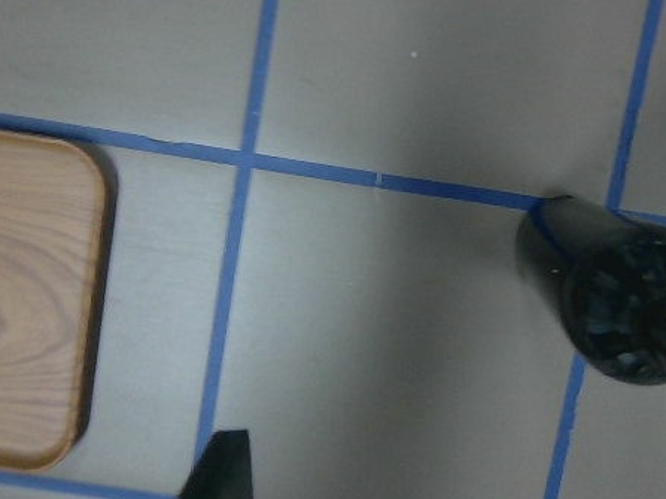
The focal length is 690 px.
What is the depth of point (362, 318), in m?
0.460
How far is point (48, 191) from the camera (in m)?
0.445
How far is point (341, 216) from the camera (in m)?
0.452
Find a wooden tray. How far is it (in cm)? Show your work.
Location: (17, 206)
Opposite edges: (17, 134), (17, 468)
Span in pixels = 468 − 134 = 334 px
True span ≈ 22.6 cm
Distance = focal length × true span / span in pixels = 690 × 22.6 / 334 = 46.7 cm
